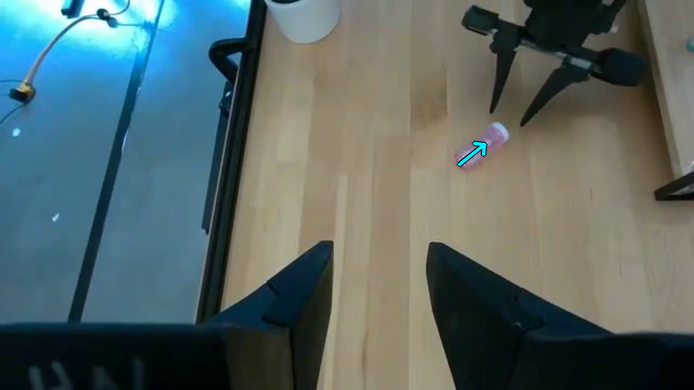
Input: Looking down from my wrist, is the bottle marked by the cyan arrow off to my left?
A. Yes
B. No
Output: B
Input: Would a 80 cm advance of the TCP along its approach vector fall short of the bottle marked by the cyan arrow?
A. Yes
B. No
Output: B
